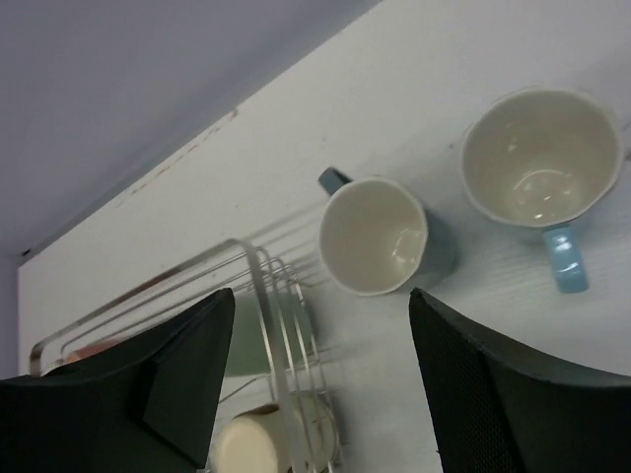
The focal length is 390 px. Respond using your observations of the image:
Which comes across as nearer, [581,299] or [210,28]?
[581,299]

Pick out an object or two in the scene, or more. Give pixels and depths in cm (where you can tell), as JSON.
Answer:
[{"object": "blue-grey mug", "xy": [380, 236]}, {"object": "light blue cup", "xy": [541, 158], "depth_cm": 27.5}]

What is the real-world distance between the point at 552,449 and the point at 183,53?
0.521 metres

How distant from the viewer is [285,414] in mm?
289

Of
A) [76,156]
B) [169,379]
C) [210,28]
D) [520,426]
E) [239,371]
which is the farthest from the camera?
[76,156]

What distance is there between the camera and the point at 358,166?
0.399 meters

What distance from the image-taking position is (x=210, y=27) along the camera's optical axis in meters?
0.439

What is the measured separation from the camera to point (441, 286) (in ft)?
1.103

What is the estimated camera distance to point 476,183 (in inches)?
9.60

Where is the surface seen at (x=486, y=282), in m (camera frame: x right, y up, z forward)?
(0.134, -0.033, 0.317)

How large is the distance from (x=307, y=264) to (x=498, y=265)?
0.621ft

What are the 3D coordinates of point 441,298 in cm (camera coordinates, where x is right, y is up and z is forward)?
(10.2, -4.8, 33.6)

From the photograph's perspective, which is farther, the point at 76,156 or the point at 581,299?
the point at 76,156

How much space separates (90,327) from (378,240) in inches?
21.34

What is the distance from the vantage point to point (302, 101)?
45.1 centimetres

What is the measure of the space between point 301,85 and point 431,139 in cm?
18.3

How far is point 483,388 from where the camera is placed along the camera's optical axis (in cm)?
7.8

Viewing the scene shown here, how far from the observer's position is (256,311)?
0.326m
